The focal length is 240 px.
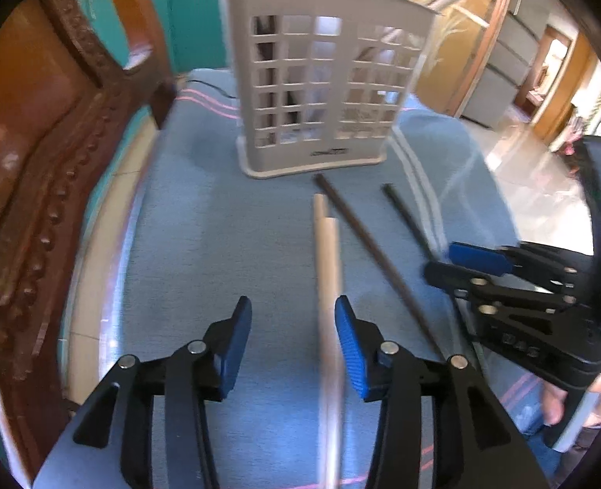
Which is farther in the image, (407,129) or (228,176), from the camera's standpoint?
(407,129)

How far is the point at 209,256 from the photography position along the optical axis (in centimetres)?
14.6

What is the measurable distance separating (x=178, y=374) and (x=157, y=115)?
24.5 cm

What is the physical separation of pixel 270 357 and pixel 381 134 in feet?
0.595

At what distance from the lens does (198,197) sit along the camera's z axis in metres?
0.164

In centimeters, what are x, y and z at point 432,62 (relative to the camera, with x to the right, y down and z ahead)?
(60.9, -82.0, 73.1)

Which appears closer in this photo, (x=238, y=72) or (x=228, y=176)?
(x=238, y=72)

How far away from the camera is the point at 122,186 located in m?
0.705

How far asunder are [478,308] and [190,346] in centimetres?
12.7

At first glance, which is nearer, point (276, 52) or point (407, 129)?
point (276, 52)

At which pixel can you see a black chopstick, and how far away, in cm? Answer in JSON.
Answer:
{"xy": [404, 217], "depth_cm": 17.6}

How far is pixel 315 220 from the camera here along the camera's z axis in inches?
6.64

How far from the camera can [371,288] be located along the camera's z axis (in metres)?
0.149

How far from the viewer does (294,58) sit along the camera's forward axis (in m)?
0.104

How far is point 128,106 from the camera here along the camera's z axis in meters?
0.121

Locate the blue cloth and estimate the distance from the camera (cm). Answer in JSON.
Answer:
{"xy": [193, 245], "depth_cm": 14.8}

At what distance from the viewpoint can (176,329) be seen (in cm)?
12.0

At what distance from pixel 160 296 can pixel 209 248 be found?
4.5 cm

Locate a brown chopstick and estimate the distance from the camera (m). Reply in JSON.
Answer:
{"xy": [365, 241], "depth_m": 0.163}

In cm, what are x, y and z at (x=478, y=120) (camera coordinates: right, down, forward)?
(132.9, -91.0, 123.6)
